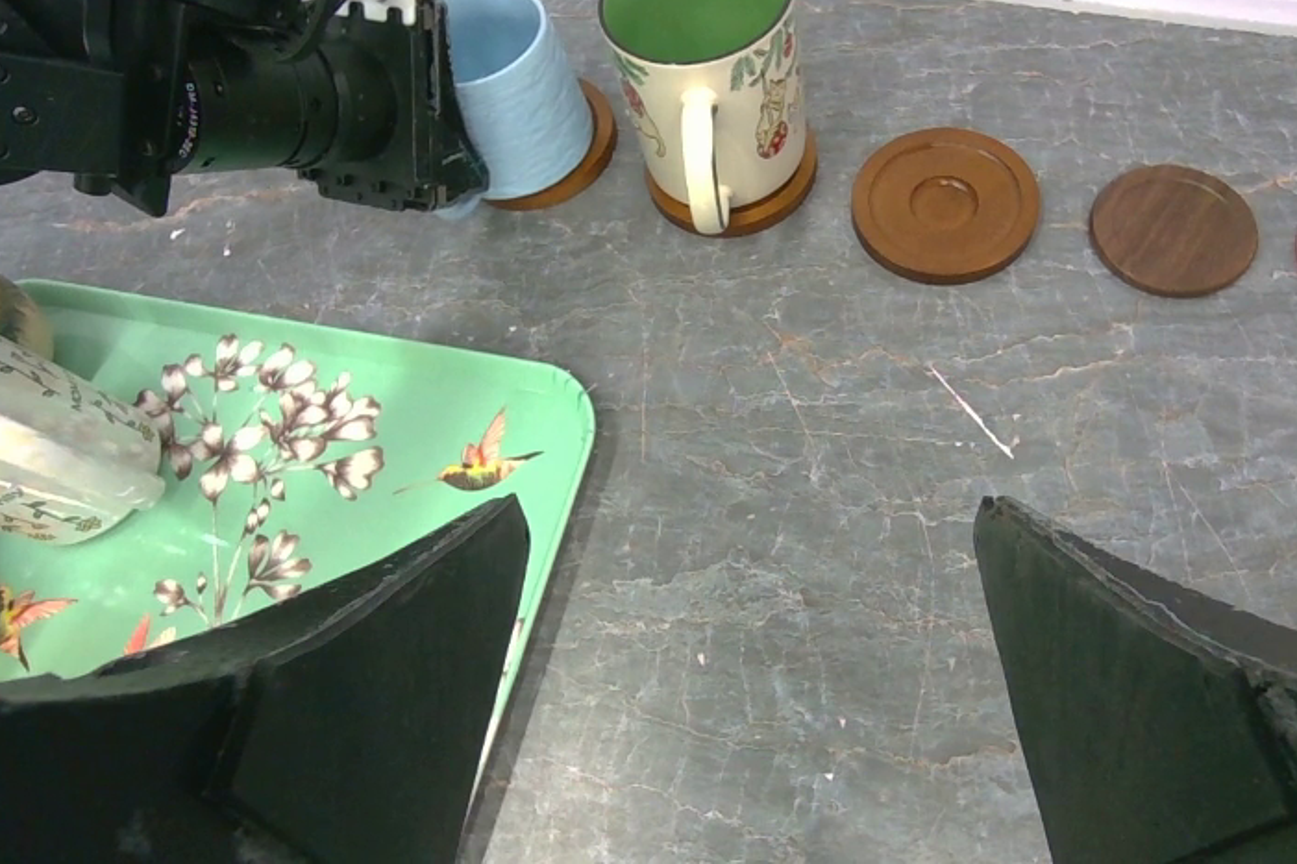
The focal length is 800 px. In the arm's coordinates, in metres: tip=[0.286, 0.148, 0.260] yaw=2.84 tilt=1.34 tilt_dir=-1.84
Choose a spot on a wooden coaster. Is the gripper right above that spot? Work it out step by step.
Wooden coaster: at (1172, 226)
Going straight down, the gripper lands at: (815, 693)
Error right in the picture ≈ 0.211 m
Error up in the picture ≈ 0.249 m
Picture right, in the arm's axes = (cos(yaw), sin(yaw)) = (cos(2.84), sin(2.84)) = (-0.955, 0.297)
Picture up, in the arm's axes = (-sin(yaw), cos(yaw)) = (-0.297, -0.955)
Move = error right * picture right + error up * picture up = 0.211 * (-0.955, 0.297) + 0.249 * (-0.297, -0.955) = (-0.275, -0.175) m
Target = tip + move = (0.286, 0.148) + (-0.275, -0.175) = (0.011, -0.027) m
Distance to move = sqrt((-0.275)^2 + (-0.175)^2) = 0.326 m
Lined up (within 0.02 m)? 0.326 >= 0.02, so no
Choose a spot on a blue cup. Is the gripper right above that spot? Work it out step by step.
Blue cup: at (517, 86)
Going straight down, the gripper lands at: (815, 693)
Error right in the picture ≈ -0.152 m
Error up in the picture ≈ 0.312 m
Picture right, in the arm's axes = (cos(yaw), sin(yaw)) = (cos(2.84), sin(2.84)) = (-0.955, 0.297)
Picture up, in the arm's axes = (-sin(yaw), cos(yaw)) = (-0.297, -0.955)
Move = error right * picture right + error up * picture up = -0.152 * (-0.955, 0.297) + 0.312 * (-0.297, -0.955) = (0.052, -0.343) m
Target = tip + move = (0.286, 0.148) + (0.052, -0.343) = (0.338, -0.195) m
Distance to move = sqrt(0.052^2 + (-0.343)^2) = 0.347 m
Lined up (within 0.02 m)? 0.347 >= 0.02, so no
